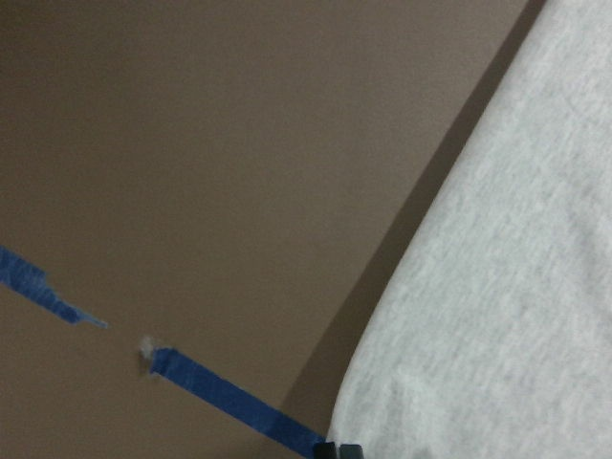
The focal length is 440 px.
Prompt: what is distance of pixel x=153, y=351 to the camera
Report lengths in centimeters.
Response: approximately 18.0 cm

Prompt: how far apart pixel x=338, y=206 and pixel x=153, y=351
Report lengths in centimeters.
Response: approximately 9.8 cm

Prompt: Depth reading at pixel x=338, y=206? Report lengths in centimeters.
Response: approximately 19.8 cm

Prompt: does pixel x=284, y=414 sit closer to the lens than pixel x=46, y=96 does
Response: nope

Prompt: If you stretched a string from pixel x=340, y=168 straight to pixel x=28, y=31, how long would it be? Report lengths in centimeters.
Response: approximately 13.2 cm

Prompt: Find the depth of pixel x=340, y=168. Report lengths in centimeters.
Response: approximately 19.8 cm

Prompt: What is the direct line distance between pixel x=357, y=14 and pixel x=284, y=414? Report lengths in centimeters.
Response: approximately 17.8 cm

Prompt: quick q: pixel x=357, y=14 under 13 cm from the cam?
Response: nope

